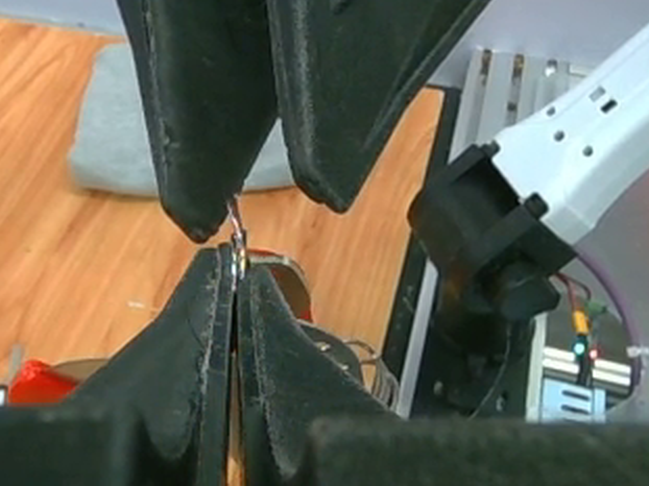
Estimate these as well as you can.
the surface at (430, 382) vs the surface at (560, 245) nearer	the surface at (560, 245)
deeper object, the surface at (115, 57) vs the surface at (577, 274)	the surface at (115, 57)
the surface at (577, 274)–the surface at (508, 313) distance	6 inches
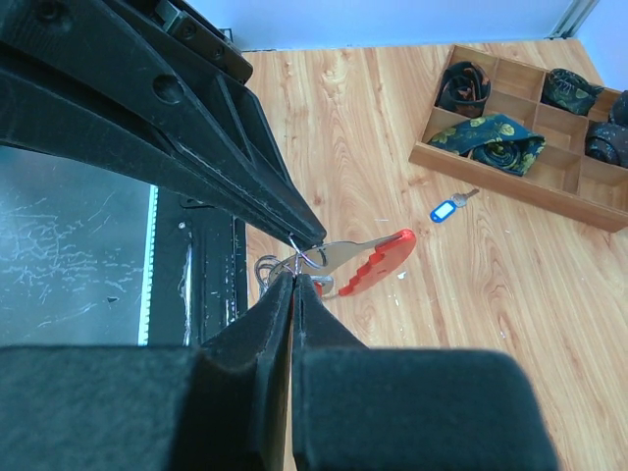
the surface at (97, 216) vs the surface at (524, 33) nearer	the surface at (97, 216)
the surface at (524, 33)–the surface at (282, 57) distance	22 inches
